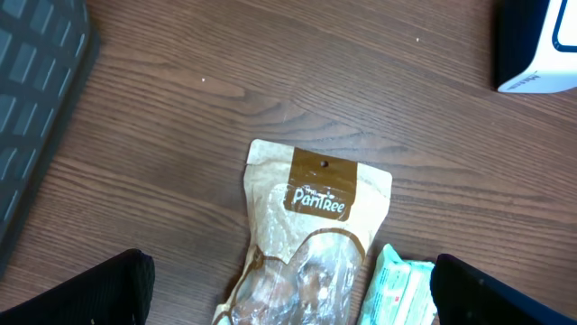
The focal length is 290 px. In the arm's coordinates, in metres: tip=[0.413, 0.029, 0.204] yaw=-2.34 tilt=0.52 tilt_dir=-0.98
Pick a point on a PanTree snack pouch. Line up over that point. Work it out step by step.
PanTree snack pouch: pixel (319, 195)
Where the gripper would land: (264, 208)
Error right in the image ~ 0.053 m
Error up in the image ~ 0.012 m
Image right, in the arm's axes = (cos(yaw), sin(yaw)) = (cos(-2.34), sin(-2.34)) = (-0.696, -0.718)
Image up, in the arm's axes = (-sin(yaw), cos(yaw)) = (0.718, -0.696)
Move = error right * image right + error up * image up = 0.053 * (-0.696, -0.718) + 0.012 * (0.718, -0.696) = (-0.028, -0.046) m
New position = tip + move = (0.413, 0.029) + (-0.028, -0.046) = (0.385, -0.017) m
Length of the move = sqrt((-0.028)**2 + (-0.046)**2) = 0.054 m
Already lined up (within 0.02 m)? 0.054 >= 0.02, so no
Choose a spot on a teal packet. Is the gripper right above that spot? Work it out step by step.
Teal packet: pixel (398, 305)
Where the gripper would land: (264, 208)
Error right in the image ~ 0.133 m
Error up in the image ~ -0.097 m
Image right, in the arm's axes = (cos(yaw), sin(yaw)) = (cos(-2.34), sin(-2.34)) = (-0.696, -0.718)
Image up, in the arm's axes = (-sin(yaw), cos(yaw)) = (0.718, -0.696)
Move = error right * image right + error up * image up = 0.133 * (-0.696, -0.718) + (-0.097) * (0.718, -0.696) = (-0.162, -0.028) m
New position = tip + move = (0.413, 0.029) + (-0.162, -0.028) = (0.251, 0.001) m
Length of the move = sqrt((-0.162)**2 + (-0.028)**2) = 0.164 m
Lined up (within 0.02 m)? 0.164 >= 0.02, so no
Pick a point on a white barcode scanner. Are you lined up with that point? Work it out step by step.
White barcode scanner: pixel (535, 55)
Where the gripper would land: (264, 208)
Error right in the image ~ 0.253 m
Error up in the image ~ 0.147 m
Image right, in the arm's axes = (cos(yaw), sin(yaw)) = (cos(-2.34), sin(-2.34)) = (-0.696, -0.718)
Image up, in the arm's axes = (-sin(yaw), cos(yaw)) = (0.718, -0.696)
Move = error right * image right + error up * image up = 0.253 * (-0.696, -0.718) + 0.147 * (0.718, -0.696) = (-0.071, -0.284) m
New position = tip + move = (0.413, 0.029) + (-0.071, -0.284) = (0.342, -0.255) m
Length of the move = sqrt((-0.071)**2 + (-0.284)**2) = 0.293 m
Lined up (within 0.02 m)? 0.293 >= 0.02, so no
